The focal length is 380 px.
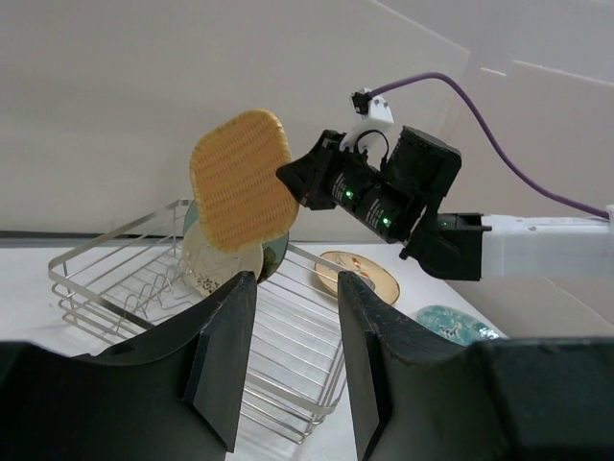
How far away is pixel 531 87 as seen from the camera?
0.834 metres

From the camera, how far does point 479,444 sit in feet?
0.115

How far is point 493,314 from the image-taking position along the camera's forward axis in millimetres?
929

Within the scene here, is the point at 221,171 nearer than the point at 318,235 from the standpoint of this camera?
Yes

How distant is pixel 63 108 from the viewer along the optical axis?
585mm

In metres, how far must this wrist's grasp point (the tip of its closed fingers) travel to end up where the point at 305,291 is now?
0.625

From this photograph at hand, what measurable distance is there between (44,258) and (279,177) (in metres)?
0.426

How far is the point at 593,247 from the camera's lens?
0.352 m

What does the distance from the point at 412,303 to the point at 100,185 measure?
0.683 m

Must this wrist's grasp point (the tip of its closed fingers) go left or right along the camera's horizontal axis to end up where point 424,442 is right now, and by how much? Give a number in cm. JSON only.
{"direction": "right", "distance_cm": 2.2}

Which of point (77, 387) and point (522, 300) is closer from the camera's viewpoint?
point (77, 387)

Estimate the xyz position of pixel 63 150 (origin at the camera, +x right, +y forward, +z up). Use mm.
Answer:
(-407, 615, 142)

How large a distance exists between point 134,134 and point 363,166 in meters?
0.440

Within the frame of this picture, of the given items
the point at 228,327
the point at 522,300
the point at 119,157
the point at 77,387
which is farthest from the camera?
the point at 522,300

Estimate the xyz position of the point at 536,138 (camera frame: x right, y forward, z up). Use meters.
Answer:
(0.506, 0.830, 0.217)

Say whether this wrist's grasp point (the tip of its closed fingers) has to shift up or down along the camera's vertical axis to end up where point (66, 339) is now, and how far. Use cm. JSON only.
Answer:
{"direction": "down", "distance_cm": 12.2}

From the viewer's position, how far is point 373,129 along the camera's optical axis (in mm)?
431

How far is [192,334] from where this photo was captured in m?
0.083

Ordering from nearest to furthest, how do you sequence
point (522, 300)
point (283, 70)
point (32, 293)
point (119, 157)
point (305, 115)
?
point (32, 293), point (119, 157), point (283, 70), point (305, 115), point (522, 300)

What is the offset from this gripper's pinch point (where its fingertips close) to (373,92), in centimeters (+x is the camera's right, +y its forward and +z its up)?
(7.7, 26.8, 17.6)

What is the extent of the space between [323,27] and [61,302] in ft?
2.118

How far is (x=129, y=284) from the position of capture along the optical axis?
24.72 inches

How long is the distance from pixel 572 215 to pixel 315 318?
57.7 centimetres

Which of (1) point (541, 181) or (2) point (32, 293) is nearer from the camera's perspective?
(2) point (32, 293)

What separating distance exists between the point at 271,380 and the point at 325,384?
8.5 cm

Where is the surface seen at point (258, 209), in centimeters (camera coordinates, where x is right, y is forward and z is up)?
(-7.6, 55.7, 3.9)

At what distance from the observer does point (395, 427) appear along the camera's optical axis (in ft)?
0.204
